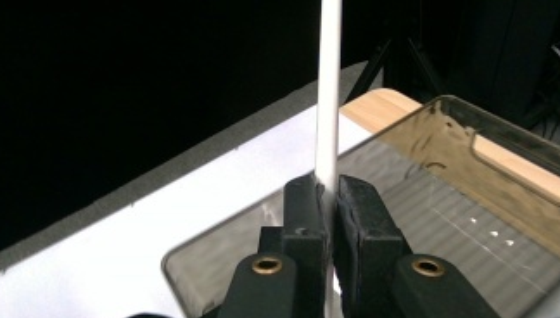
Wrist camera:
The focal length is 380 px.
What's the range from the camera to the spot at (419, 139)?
34.1 cm
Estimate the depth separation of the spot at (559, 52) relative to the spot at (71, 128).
50.0 cm
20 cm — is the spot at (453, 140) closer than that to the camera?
no
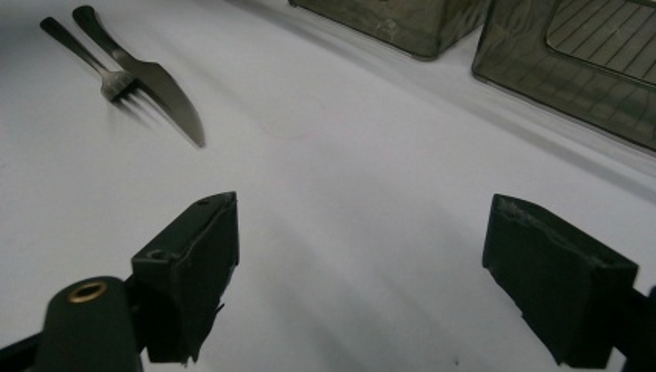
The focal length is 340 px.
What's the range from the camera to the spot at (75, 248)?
14.9 cm
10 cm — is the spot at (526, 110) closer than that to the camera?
no
